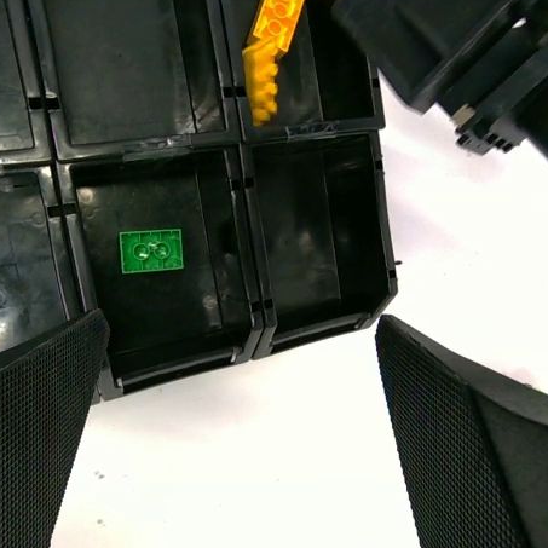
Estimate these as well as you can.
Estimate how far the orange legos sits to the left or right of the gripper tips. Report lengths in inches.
Right 0.7 inches

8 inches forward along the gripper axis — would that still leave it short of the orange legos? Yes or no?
Yes

